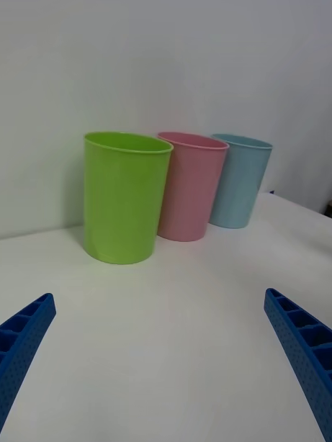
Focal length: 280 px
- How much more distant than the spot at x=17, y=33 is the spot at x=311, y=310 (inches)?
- 2.6 inches.
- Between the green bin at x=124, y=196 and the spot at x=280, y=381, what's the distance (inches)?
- I get 13.4 inches.
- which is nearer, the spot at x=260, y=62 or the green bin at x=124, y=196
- The green bin at x=124, y=196, I think.
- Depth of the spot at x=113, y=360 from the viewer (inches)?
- Estimated at 13.6 inches.
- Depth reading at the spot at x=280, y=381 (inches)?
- It's about 14.3 inches away.
